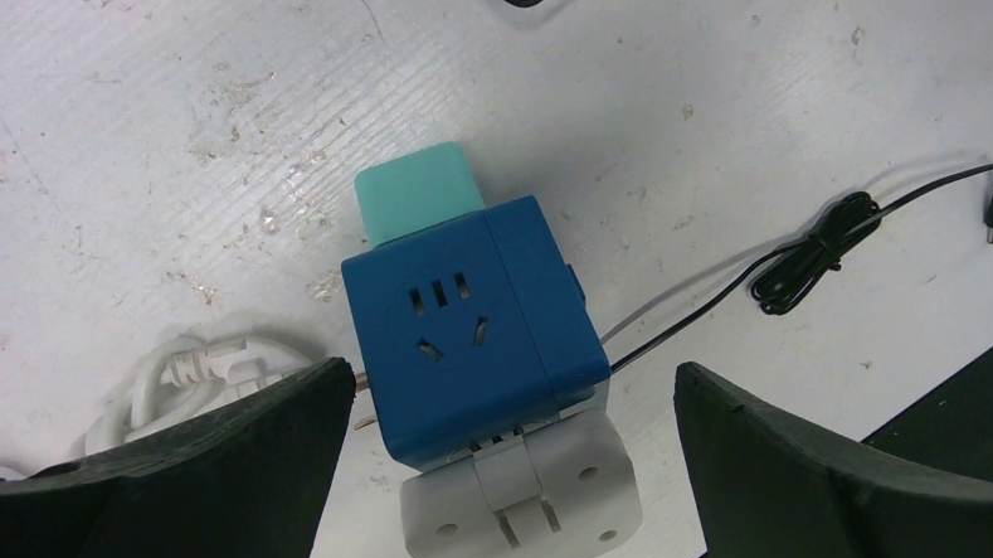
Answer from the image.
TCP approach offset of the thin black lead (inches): 3.5
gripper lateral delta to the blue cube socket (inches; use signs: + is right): -0.4
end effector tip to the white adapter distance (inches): 1.3
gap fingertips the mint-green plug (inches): 2.9
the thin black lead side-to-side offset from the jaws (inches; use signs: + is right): 4.9
